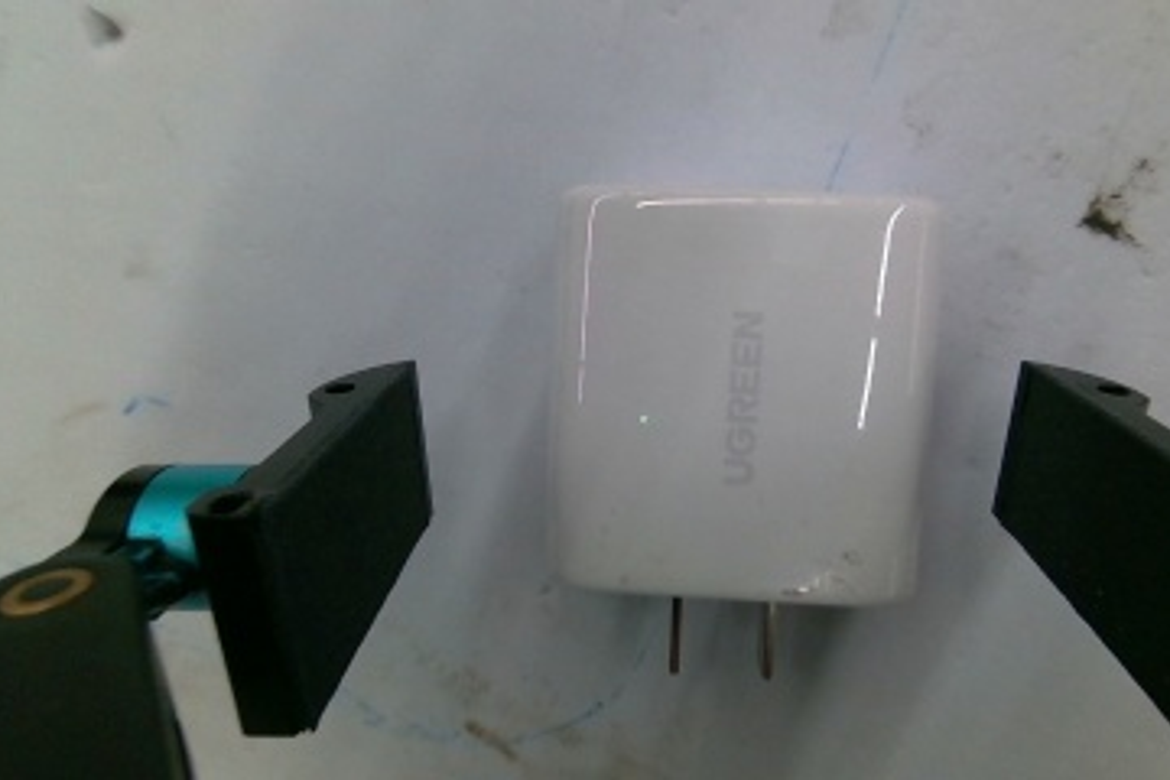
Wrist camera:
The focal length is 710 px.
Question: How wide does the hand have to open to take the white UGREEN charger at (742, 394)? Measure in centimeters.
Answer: The width across the white UGREEN charger at (742, 394) works out to 4.4 centimeters.

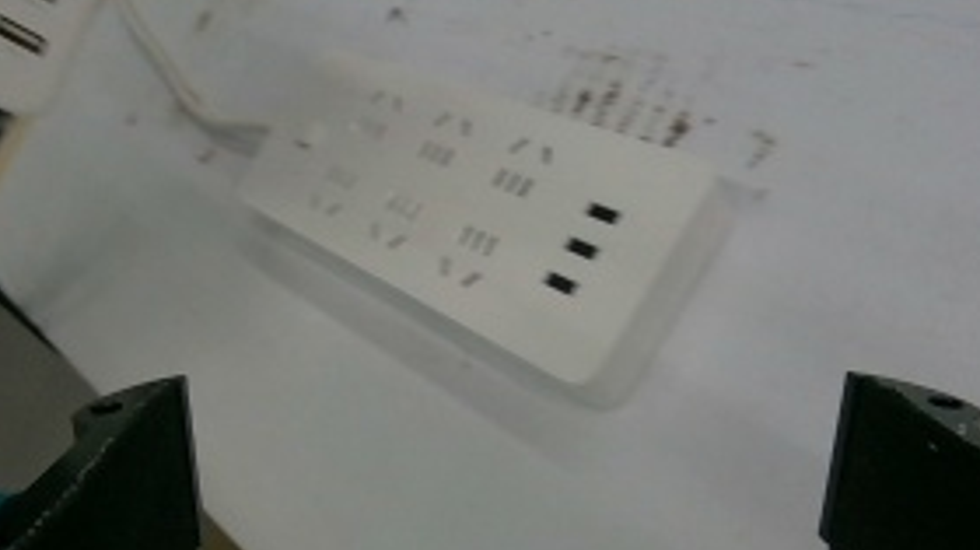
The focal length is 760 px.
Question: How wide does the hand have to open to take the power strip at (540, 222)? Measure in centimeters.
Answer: The width across the power strip at (540, 222) works out to 8.5 centimeters.

